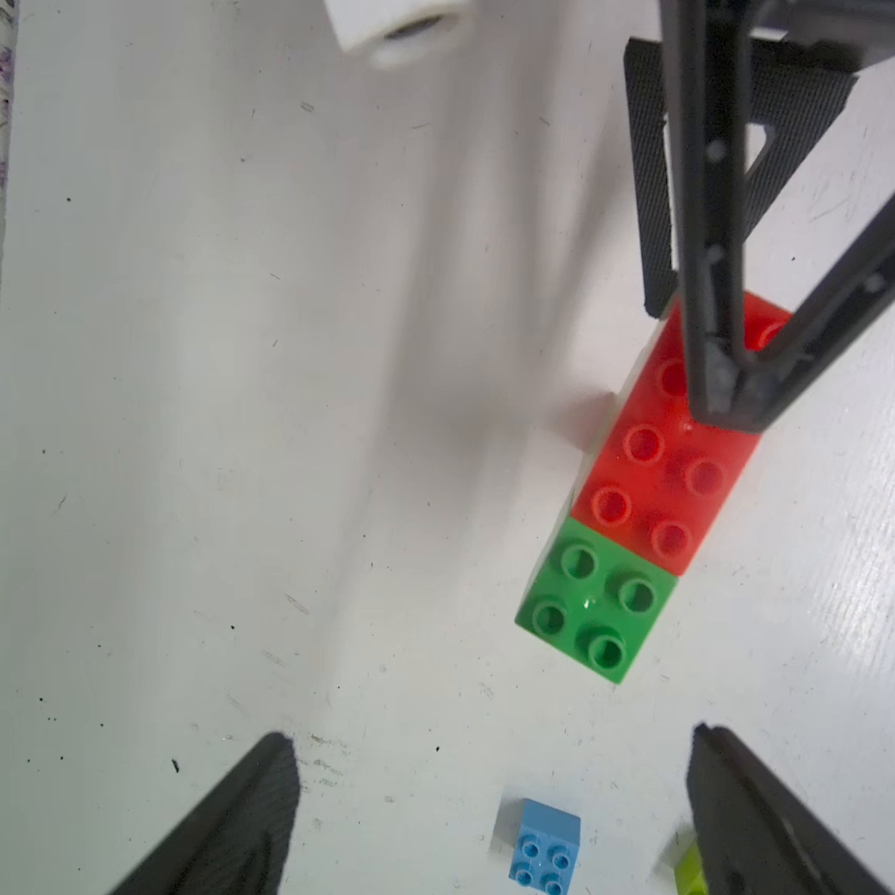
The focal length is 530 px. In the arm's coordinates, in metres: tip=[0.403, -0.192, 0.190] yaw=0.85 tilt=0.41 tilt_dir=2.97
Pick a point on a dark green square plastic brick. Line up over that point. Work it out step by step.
Dark green square plastic brick: at (598, 594)
Going straight down, the gripper lands at: (537, 647)
Error right in the image ≈ 0.015 m
Error up in the image ≈ 0.013 m
Image right, in the arm's axes = (cos(yaw), sin(yaw)) = (cos(0.85), sin(0.85)) = (0.660, 0.751)
Image up, in the arm's axes = (-sin(yaw), cos(yaw)) = (-0.751, 0.660)
Move = error right * image right + error up * image up = 0.015 * (0.660, 0.751) + 0.013 * (-0.751, 0.660) = (0.000, 0.020) m
Target = tip + move = (0.403, -0.192) + (0.000, 0.020) = (0.403, -0.172) m
Length of the move = sqrt(0.000^2 + 0.020^2) = 0.02000 m
Lined up to begin with (within 0.02 m)? 0.02000 >= 0.02, so no
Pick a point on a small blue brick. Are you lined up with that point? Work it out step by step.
Small blue brick: at (546, 851)
Going straight down, the gripper lands at: (537, 647)
Error right in the image ≈ -0.014 m
Error up in the image ≈ -0.161 m
Image right, in the arm's axes = (cos(yaw), sin(yaw)) = (cos(0.85), sin(0.85)) = (0.660, 0.751)
Image up, in the arm's axes = (-sin(yaw), cos(yaw)) = (-0.751, 0.660)
Move = error right * image right + error up * image up = -0.014 * (0.660, 0.751) + (-0.161) * (-0.751, 0.660) = (0.112, -0.117) m
Target = tip + move = (0.403, -0.192) + (0.112, -0.117) = (0.515, -0.309) m
Length of the move = sqrt(0.112^2 + (-0.117)^2) = 0.162 m
Lined up (within 0.02 m)? 0.162 >= 0.02, so no
